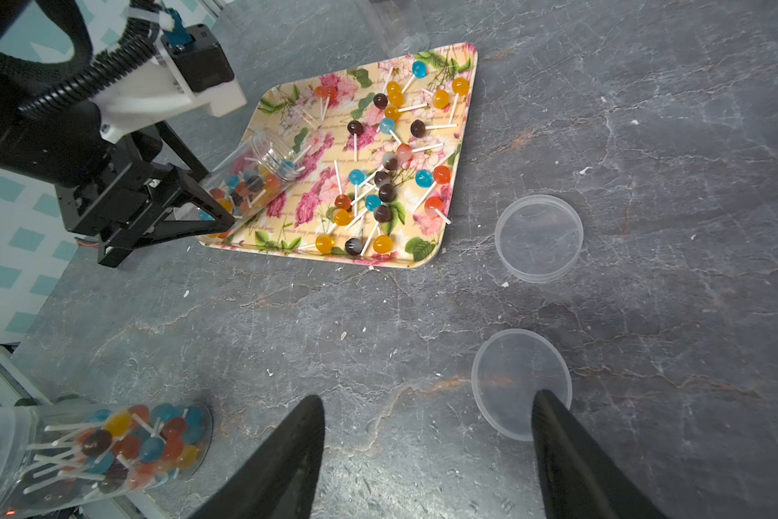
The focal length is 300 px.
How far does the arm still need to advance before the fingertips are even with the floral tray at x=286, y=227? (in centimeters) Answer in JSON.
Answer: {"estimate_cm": 22.0}
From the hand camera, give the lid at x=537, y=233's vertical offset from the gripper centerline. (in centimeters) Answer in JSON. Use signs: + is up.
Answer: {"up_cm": 0.4}
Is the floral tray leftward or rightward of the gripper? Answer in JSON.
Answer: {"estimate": "left"}
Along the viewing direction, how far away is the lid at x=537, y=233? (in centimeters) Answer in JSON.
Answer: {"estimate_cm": 20.5}
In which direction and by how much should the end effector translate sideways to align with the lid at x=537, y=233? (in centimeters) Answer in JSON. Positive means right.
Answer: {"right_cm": 7.5}
